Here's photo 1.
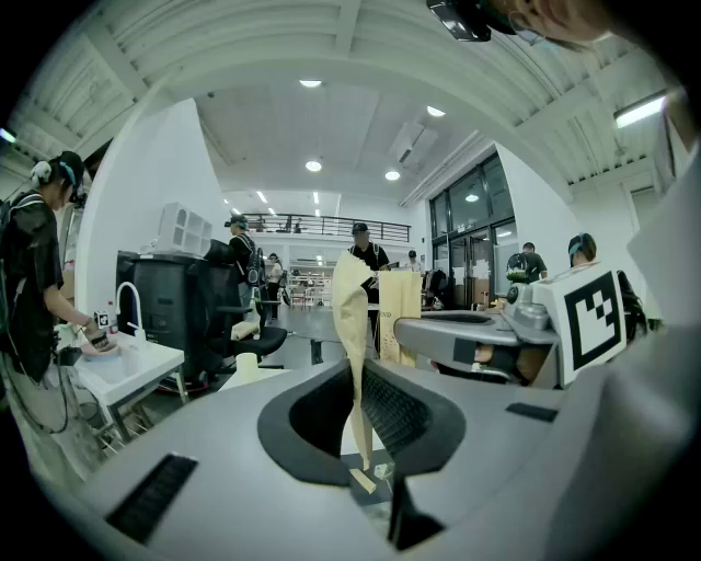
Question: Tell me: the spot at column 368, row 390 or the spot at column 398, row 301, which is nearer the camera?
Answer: the spot at column 368, row 390

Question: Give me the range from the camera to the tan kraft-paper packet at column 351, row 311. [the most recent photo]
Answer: approximately 0.10 m

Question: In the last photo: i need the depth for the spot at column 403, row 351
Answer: approximately 0.15 m

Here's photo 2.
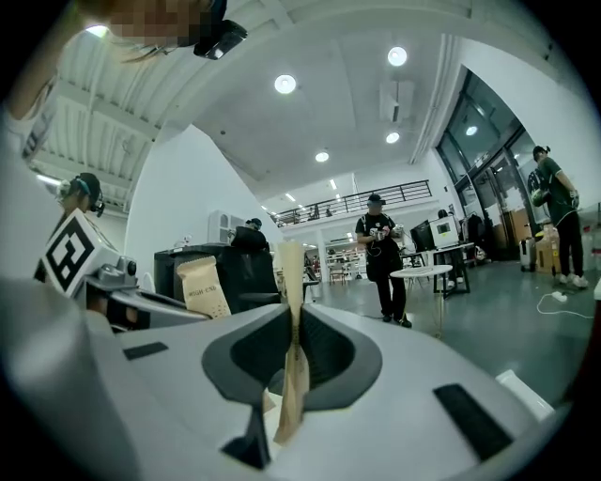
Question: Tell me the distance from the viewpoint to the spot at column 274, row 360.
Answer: approximately 0.08 m

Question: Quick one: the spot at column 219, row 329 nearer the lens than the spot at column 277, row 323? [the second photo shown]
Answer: yes

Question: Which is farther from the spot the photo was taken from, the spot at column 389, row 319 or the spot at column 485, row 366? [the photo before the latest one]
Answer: the spot at column 389, row 319

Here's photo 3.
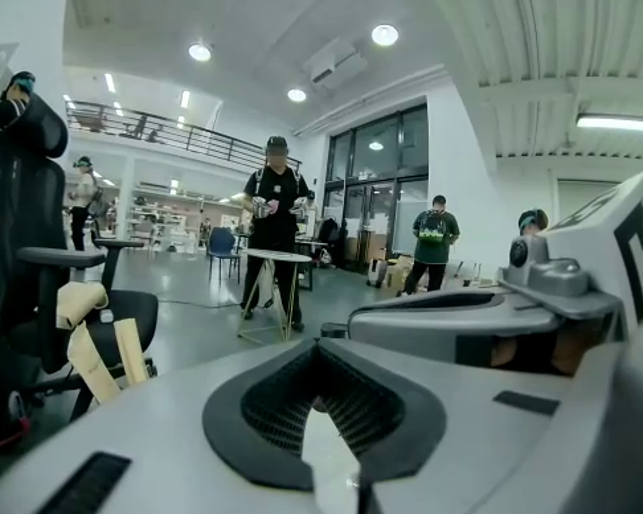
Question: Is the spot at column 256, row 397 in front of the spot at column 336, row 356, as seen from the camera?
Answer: yes

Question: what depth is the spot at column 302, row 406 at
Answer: approximately 0.09 m

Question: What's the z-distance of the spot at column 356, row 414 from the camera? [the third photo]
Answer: approximately 0.08 m

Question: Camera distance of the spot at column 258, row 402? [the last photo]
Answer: approximately 0.07 m

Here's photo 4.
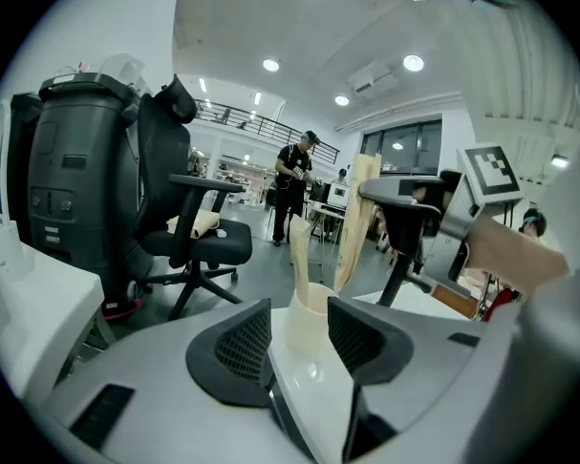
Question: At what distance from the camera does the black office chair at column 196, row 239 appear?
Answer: approximately 0.55 m

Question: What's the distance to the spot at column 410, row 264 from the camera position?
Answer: approximately 0.28 m

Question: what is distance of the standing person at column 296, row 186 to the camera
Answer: approximately 1.93 m

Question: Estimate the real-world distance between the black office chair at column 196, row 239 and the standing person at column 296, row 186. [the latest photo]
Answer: approximately 1.60 m

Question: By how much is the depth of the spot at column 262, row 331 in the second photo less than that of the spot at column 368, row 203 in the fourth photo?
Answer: 0.11 m

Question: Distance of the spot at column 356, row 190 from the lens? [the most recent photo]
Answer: approximately 0.18 m

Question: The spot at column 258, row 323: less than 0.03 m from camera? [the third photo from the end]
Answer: no

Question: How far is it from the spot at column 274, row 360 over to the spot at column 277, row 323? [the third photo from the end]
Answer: approximately 0.03 m

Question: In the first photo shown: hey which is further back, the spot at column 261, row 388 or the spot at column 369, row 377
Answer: the spot at column 369, row 377

